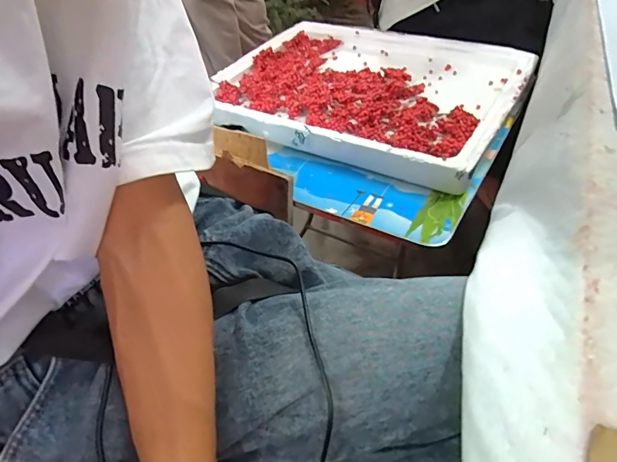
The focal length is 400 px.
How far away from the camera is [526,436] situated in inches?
7.44

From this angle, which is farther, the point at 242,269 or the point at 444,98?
the point at 444,98

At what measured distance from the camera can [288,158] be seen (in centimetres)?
73.5

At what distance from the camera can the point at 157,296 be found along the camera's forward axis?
27.1cm

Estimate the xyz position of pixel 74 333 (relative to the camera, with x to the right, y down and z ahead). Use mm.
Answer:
(-187, 82, 318)

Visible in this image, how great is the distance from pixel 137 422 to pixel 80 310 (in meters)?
0.114

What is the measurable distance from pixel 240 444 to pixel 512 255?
0.260 metres

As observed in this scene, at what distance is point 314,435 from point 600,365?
19.0 cm

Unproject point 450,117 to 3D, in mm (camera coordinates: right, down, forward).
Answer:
(254, -203, 713)

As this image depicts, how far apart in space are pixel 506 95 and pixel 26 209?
0.775 m

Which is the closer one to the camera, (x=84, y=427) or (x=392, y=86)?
(x=84, y=427)

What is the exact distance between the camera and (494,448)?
197 millimetres

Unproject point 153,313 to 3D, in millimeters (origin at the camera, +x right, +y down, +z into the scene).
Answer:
(-106, 56, 271)

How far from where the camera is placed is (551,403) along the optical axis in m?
0.192

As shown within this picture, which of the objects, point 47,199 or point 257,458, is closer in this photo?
point 47,199

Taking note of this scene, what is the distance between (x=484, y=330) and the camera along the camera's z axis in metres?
0.260

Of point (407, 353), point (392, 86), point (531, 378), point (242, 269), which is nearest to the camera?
point (531, 378)

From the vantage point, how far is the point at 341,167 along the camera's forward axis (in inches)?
27.39

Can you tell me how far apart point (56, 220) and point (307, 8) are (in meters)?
2.345

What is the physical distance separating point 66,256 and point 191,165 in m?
0.099

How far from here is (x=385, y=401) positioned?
0.932ft

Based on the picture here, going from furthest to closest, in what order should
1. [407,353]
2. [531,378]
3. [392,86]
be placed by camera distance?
[392,86] > [407,353] > [531,378]

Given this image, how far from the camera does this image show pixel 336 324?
305 mm
